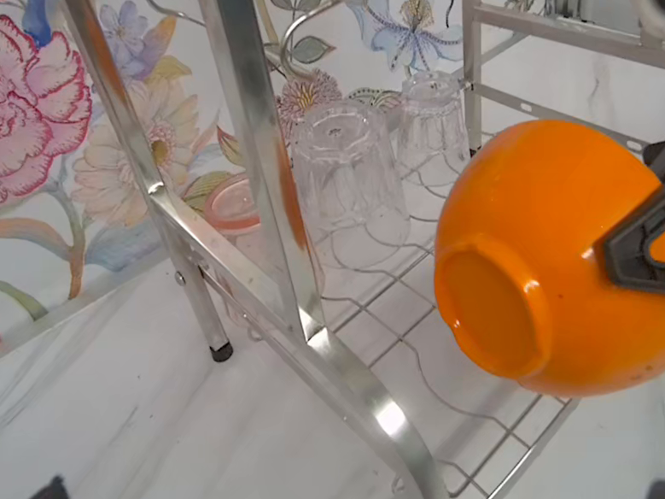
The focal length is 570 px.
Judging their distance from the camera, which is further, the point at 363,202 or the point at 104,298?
the point at 104,298

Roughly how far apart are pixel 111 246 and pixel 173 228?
25.4 centimetres

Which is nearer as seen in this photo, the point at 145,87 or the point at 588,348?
the point at 588,348

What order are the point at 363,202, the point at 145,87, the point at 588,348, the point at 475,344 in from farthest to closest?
the point at 145,87, the point at 363,202, the point at 475,344, the point at 588,348

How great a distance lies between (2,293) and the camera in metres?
0.520

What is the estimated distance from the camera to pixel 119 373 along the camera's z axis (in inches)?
18.15

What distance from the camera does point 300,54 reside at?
62.2 centimetres

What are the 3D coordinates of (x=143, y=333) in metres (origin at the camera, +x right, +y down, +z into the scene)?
(-0.152, 0.061, 0.486)

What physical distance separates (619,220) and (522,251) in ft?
0.115

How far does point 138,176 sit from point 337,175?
12.5cm

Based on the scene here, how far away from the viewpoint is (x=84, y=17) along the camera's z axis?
0.289m

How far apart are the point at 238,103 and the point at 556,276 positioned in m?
0.124

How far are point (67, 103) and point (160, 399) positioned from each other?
24.5 cm

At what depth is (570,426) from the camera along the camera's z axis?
36.6 centimetres

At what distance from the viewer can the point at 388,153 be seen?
406mm

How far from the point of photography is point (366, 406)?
0.757 ft

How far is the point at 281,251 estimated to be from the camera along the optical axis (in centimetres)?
22.4

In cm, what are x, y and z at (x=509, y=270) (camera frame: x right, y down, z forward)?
(6.5, 0.6, 20.9)

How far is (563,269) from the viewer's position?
0.204 m

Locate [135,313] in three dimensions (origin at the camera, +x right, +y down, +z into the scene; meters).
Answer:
(-0.166, 0.047, 0.505)

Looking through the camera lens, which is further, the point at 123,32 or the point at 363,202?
the point at 123,32

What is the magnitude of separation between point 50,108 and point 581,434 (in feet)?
1.519

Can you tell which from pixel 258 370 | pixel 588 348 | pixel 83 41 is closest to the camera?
pixel 588 348
